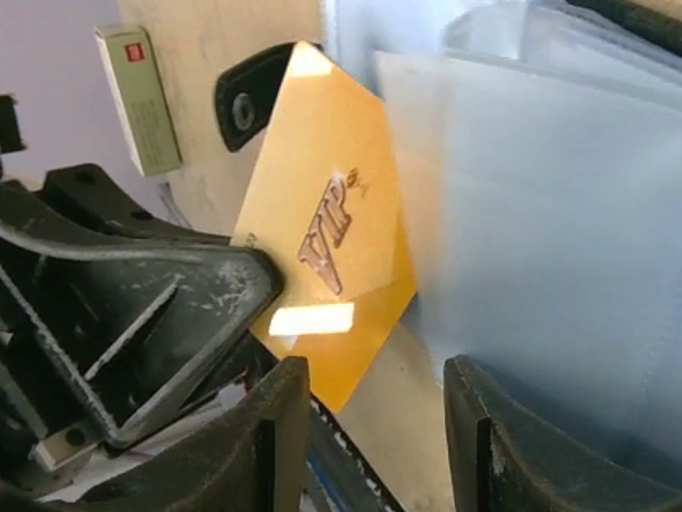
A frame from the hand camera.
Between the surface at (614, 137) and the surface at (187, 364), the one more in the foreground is the surface at (614, 137).
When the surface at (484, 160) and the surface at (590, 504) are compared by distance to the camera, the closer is the surface at (590, 504).
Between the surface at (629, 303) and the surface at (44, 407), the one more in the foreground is the surface at (629, 303).
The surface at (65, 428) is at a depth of 20.6 centimetres.
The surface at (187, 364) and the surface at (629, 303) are 13.4 centimetres apart.
